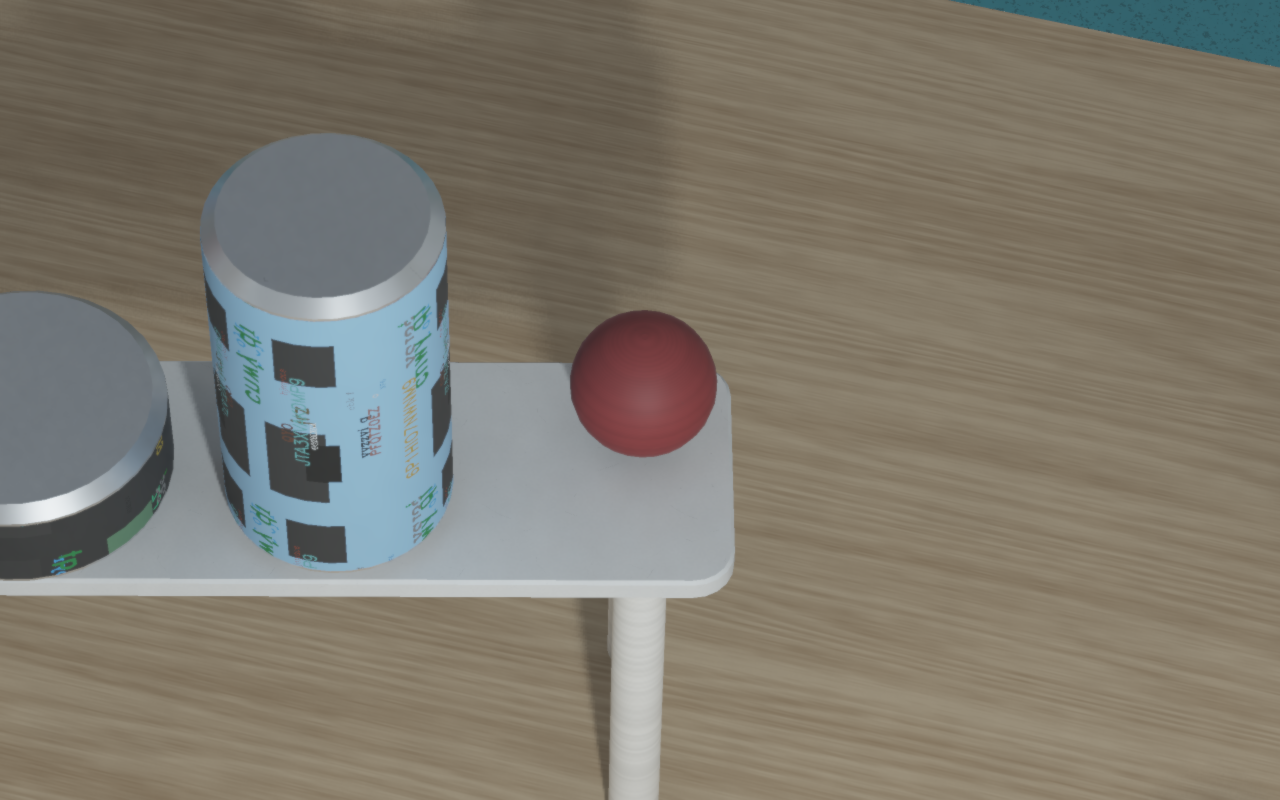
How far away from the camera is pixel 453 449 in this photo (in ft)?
4.071

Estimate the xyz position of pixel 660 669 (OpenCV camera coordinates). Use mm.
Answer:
(6, 80, 1254)

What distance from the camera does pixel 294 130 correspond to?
1.502 metres

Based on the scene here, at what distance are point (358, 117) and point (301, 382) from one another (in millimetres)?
379

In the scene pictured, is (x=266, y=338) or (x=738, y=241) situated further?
(x=738, y=241)

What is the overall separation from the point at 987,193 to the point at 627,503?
0.306m

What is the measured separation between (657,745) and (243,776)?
139 millimetres

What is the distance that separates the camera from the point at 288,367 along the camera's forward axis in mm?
1136

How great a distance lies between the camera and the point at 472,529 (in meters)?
1.223

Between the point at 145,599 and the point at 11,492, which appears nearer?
the point at 11,492

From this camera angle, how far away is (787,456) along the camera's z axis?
1.415 meters

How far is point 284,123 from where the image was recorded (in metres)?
1.504

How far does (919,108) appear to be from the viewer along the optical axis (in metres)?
1.513

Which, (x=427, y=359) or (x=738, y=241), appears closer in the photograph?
(x=427, y=359)

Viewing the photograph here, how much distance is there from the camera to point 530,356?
1440 mm

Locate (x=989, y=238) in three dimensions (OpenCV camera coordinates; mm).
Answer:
(122, -56, 1476)

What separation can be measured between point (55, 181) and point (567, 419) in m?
0.310
